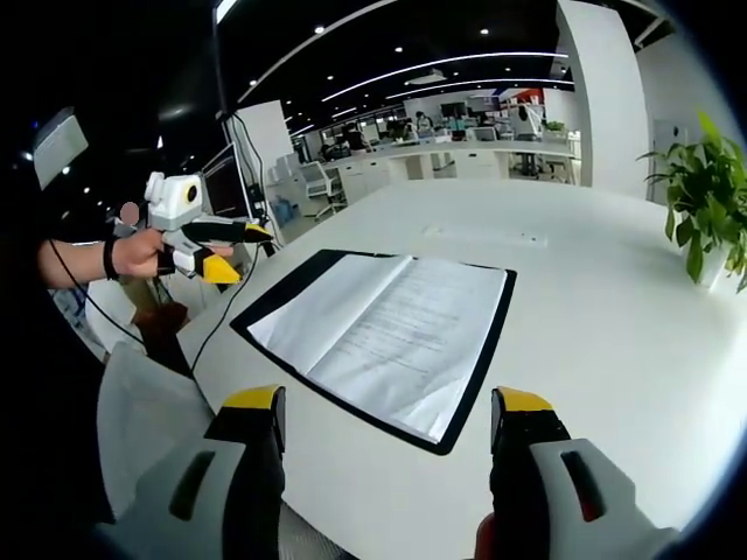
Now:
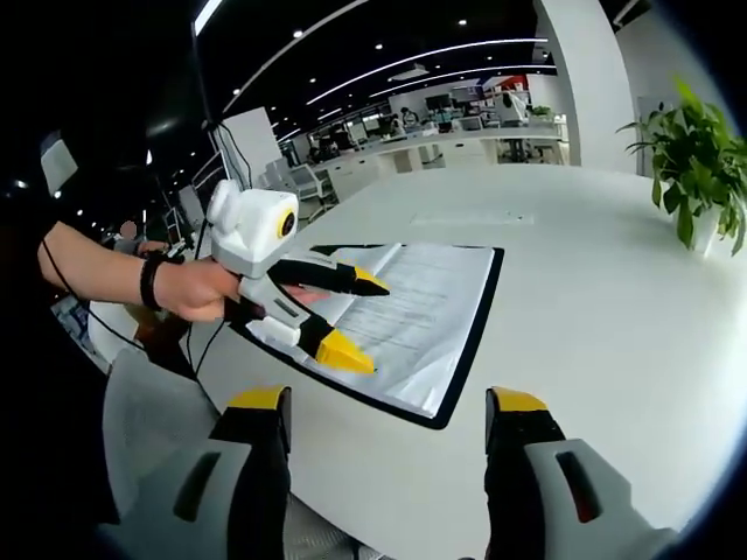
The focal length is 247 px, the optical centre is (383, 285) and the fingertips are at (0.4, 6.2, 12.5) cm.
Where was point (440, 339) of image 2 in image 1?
[449, 363]
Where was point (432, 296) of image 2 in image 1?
[442, 317]
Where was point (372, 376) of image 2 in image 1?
[379, 397]
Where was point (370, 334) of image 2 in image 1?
[377, 351]
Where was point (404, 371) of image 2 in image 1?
[411, 395]
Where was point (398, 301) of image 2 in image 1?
[407, 319]
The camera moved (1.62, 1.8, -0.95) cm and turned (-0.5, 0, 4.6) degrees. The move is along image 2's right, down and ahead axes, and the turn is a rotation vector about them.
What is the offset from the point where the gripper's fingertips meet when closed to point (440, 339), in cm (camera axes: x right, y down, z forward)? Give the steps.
In image 1: (449, 363)
Lens distortion: too large to triangulate
Estimated depth ≈ 27.4 cm
Right of the camera ≈ 6.5 cm
Down from the camera ≈ 6.2 cm
Offset = (right, down, depth) − fingertips = (6.5, 6.2, 27.4) − (0.4, 6.2, 12.5) = (6.1, 0.0, 14.9) cm
Between the fingers? no
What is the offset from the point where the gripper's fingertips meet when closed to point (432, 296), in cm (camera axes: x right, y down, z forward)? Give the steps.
In image 1: (442, 317)
Lens distortion: small
Without the rotation = (442, 317) rotated by (0.5, 0, -4.6) degrees = (444, 310)
Shift in y = 310 − 296 = 14 px
Pixels from centre = 310 − 285 = 25 px
Depth = (focal length × move down − pixels from centre × move ahead) ÷ shift = (247 × 1.8 − 25 × (-0.95)) ÷ 14 = (444.6 − (-23.75)) ÷ 14 = 468.35 ÷ 14 = 33.5 cm
Right of the camera = (x − centre x) × depth ÷ focal length = (432 − 383) × 33.5 ÷ 247 = 6.6 cm
Down from the camera = (y − centre y) × depth ÷ focal length = (296 − 285) × 33.5 ÷ 247 = 1.5 cm
Offset = (right, down, depth) − fingertips = (6.6, 1.5, 33.5) − (0.4, 6.2, 12.5) = (6.2, -4.7, 21.0) cm
Between the fingers? no
